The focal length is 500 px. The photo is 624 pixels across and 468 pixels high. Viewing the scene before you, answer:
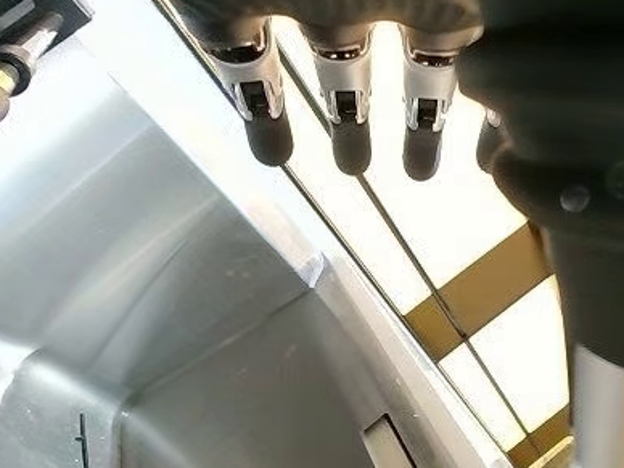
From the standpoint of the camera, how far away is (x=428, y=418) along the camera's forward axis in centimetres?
34.7

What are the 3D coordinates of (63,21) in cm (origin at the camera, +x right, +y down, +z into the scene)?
(-13.6, -11.8, 31.8)

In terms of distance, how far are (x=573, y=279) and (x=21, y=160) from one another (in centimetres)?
44.2

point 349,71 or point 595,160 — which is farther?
point 349,71

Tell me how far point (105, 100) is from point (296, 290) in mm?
233

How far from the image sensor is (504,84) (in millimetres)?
58

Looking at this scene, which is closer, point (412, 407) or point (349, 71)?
point (349, 71)

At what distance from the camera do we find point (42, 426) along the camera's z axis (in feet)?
1.408

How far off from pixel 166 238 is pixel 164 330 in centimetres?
9.3

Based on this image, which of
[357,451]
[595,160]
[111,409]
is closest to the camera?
[595,160]

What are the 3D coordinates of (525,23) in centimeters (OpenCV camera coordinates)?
(2.3, -2.3, 5.4)

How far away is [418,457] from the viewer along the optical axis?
331 millimetres

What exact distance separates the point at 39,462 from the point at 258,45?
1.303 feet

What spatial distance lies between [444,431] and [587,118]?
32.4 cm

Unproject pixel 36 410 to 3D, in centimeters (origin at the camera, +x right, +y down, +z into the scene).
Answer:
(-21.9, 14.4, 43.8)

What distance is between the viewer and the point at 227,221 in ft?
1.605

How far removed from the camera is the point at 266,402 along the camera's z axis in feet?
1.445

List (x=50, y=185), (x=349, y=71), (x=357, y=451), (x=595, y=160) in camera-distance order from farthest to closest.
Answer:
(x=50, y=185) → (x=357, y=451) → (x=349, y=71) → (x=595, y=160)

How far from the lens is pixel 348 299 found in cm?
47.7

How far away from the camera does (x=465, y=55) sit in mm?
64

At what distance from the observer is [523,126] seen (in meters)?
0.059

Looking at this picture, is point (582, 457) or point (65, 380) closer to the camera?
point (582, 457)

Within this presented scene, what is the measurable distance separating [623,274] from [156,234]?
45.3 centimetres
